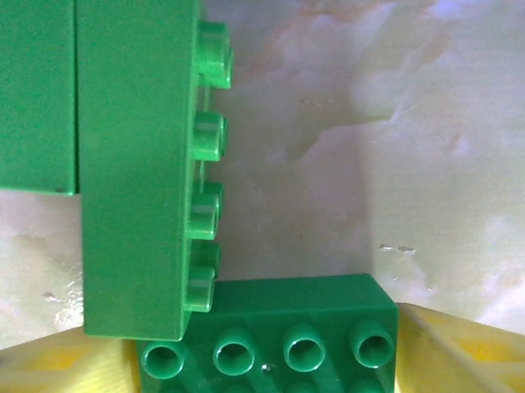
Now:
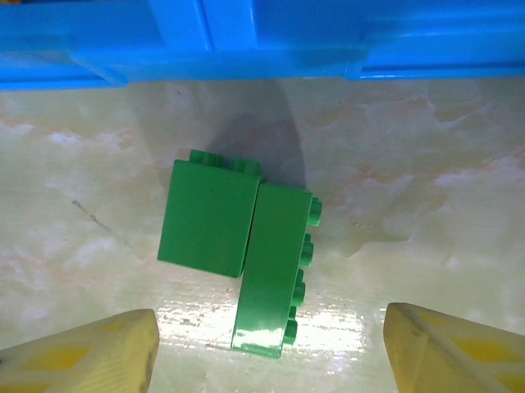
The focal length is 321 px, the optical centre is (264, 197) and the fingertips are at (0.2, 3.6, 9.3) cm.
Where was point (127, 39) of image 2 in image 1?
out of view
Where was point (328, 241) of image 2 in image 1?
[263, 135]
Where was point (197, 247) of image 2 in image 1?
out of view
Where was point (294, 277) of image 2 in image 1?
[183, 178]
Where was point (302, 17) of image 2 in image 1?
out of view
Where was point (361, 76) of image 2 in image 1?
out of view
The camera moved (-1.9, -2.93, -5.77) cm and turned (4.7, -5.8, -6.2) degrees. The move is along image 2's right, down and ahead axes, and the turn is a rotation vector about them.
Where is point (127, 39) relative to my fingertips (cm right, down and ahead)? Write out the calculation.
Same point in image 1: out of view, so can't triangulate
Depth ≈ 8.7 cm
Right of the camera = (x - centre x) × depth / focal length = (127 - 264) × 8.7 / 321 = -3.7 cm
Down from the camera = (y - centre y) × depth / focal length = (39 - 197) × 8.7 / 321 = -4.3 cm
Offset = (right, down, depth) - fingertips = (-3.7, -4.3, 8.7) - (0.2, 3.6, 9.3) = (-3.9, -7.9, -0.6) cm
Is that point where the fingertips would close? no
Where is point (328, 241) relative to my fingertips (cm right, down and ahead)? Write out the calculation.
Same point in image 1: (263, 135)
Lens distortion: small
Corrected for the turn = (263, 135) rotated by (-4.7, 5.8, 6.2) degrees = (301, 164)
Disparity in y = 164 - 241 = -77 px
Pixels from centre = 164 - 197 = -33 px
Depth = (focal length × move down - pixels from centre × move ahead) / disparity = (321 × (-2.93) - (-33) × (-5.77)) / (-77) = (-940.53 - 190.41) / (-77) = -1130.94 / (-77) = 14.7 cm
Right of the camera = (x - centre x) × depth / focal length = (328 - 264) × 14.7 / 321 = 2.9 cm
Down from the camera = (y - centre y) × depth / focal length = (241 - 197) × 14.7 / 321 = 2.0 cm
Offset = (right, down, depth) - fingertips = (2.9, 2.0, 14.7) - (0.2, 3.6, 9.3) = (2.7, -1.6, 5.4) cm
Is that point where the fingertips would close? no
